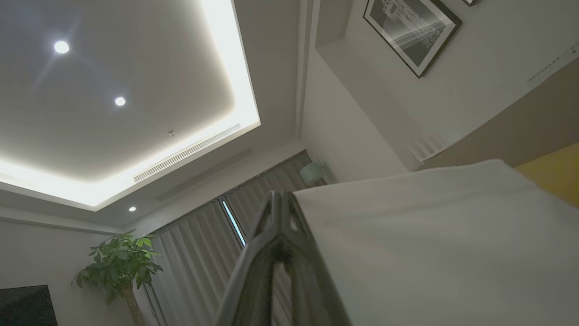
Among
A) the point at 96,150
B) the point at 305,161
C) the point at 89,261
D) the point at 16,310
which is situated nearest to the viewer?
the point at 16,310

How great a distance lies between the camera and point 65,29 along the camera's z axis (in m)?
1.415

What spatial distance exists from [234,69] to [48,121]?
1.565 metres

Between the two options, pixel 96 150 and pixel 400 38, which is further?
pixel 96 150

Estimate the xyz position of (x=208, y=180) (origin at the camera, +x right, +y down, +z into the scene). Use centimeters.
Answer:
(-123.3, 26.9, 369.2)

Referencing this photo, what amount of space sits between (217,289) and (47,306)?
5.973ft

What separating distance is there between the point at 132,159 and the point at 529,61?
3188 millimetres

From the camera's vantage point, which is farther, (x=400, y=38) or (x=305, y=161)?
(x=305, y=161)

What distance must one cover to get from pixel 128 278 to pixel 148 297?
82.4cm

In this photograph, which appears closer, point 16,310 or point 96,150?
point 16,310

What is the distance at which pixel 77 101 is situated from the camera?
1.792 meters

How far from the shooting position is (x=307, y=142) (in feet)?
11.971

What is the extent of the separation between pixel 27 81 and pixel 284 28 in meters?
1.908

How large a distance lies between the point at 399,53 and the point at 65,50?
2.176 meters

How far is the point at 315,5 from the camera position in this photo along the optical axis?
6.101ft

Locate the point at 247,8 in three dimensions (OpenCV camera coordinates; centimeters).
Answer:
(-30.7, -113.6, 185.3)

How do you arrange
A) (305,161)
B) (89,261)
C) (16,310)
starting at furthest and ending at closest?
(305,161) > (89,261) > (16,310)

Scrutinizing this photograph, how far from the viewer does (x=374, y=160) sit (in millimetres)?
2101

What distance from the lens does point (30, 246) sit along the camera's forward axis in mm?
1993

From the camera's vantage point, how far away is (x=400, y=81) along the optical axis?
1801 mm

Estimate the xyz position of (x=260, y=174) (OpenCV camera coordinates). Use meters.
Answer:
(-0.448, 0.180, 3.777)

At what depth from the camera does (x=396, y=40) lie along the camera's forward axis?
1.668 metres

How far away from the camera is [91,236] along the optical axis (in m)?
2.810
